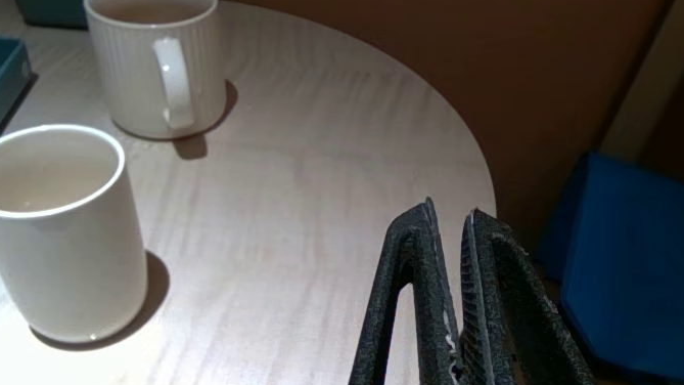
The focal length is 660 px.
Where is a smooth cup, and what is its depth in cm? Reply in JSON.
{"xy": [54, 231], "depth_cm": 30.2}
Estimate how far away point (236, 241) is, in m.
0.44
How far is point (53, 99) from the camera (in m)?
0.55
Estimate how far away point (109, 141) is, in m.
0.34
